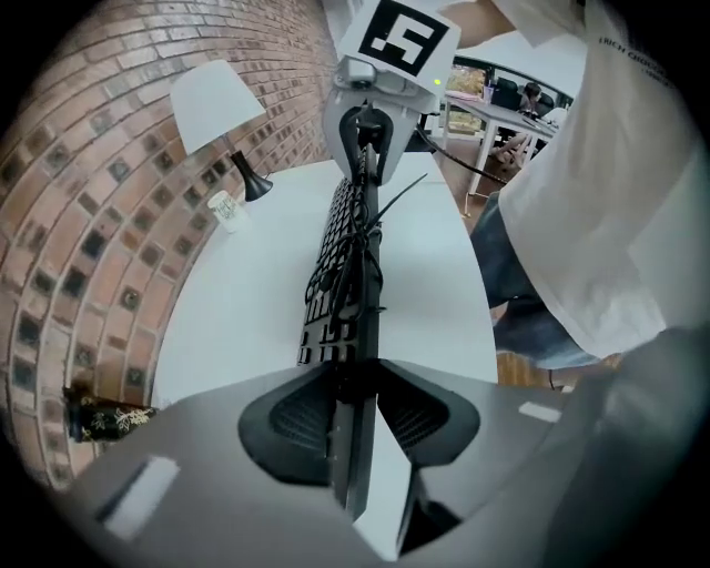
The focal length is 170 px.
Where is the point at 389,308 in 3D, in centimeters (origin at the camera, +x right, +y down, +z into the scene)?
(4.5, 3.4, 20.5)

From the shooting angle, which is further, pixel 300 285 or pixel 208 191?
pixel 208 191

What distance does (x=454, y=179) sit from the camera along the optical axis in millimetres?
1470

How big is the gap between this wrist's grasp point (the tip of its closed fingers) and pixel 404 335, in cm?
9.3

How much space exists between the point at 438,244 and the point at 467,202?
1.570 m

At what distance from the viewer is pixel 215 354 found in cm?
21.2

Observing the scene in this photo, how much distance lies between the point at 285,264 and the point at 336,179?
0.259 meters

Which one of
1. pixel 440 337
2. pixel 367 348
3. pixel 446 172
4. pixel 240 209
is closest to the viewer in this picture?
pixel 367 348

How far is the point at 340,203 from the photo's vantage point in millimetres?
199

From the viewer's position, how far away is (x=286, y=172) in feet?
1.508

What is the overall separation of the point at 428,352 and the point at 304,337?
0.447 ft

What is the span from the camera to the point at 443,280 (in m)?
0.211

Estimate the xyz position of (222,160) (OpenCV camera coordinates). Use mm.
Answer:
(-403, -373, 366)

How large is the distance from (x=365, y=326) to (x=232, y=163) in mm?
648

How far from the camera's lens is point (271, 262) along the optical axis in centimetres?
27.8

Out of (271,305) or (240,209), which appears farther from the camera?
(240,209)

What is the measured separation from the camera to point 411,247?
9.56 inches

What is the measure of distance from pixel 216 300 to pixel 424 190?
459mm

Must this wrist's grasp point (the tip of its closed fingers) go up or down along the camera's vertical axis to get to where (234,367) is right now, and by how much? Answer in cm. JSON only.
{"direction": "down", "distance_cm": 7.3}

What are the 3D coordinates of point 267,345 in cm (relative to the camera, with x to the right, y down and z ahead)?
(-11.9, 8.9, 20.9)

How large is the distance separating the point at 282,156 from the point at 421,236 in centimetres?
80.1

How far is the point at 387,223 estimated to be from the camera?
27.4 cm

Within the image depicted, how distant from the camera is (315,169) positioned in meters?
0.429

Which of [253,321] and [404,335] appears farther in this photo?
[253,321]

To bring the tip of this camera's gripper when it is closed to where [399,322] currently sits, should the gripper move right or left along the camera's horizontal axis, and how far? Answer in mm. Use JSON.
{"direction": "right", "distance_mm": 47}

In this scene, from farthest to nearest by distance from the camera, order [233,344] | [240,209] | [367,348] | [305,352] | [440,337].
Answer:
[240,209], [233,344], [440,337], [305,352], [367,348]

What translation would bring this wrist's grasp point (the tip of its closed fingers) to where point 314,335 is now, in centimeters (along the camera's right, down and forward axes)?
(-4.1, -0.9, 2.3)
